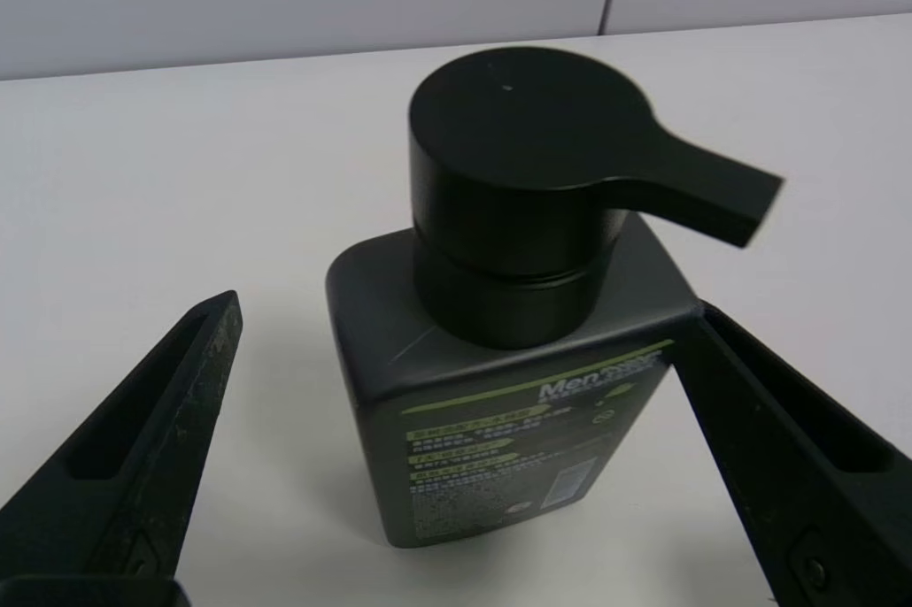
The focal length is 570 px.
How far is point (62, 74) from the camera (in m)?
0.352
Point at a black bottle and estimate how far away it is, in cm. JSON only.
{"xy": [513, 308], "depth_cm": 8.6}
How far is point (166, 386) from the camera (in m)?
0.092
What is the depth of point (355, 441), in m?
0.198
